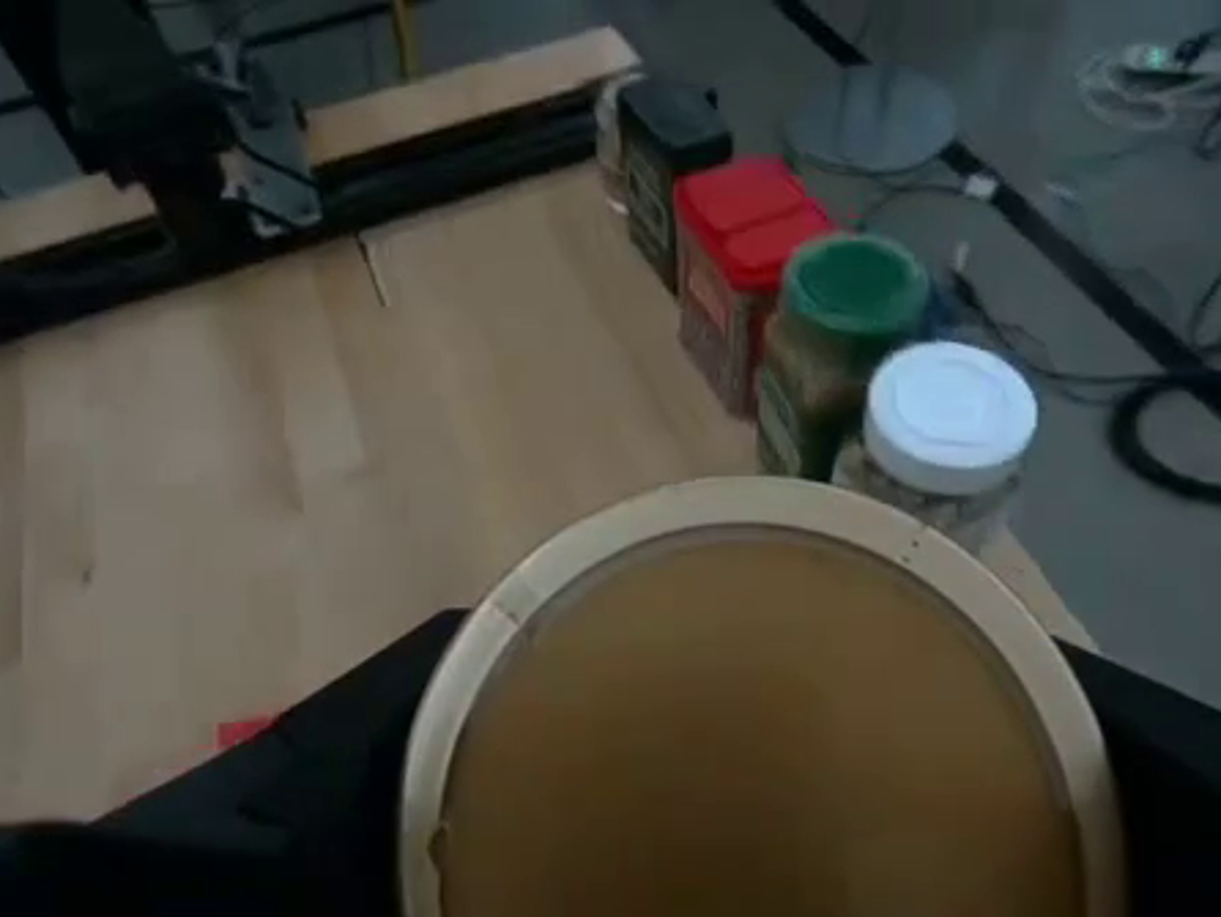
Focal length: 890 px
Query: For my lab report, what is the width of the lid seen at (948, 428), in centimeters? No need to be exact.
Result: Best guess: 4 cm.
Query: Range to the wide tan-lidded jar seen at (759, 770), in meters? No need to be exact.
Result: I'd say 0.08 m.
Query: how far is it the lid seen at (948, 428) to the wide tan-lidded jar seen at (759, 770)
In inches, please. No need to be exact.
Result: Looks like 7 in.
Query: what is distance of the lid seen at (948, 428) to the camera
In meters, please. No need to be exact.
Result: The depth is 0.24 m.
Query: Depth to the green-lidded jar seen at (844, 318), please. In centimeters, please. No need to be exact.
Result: Roughly 27 cm.
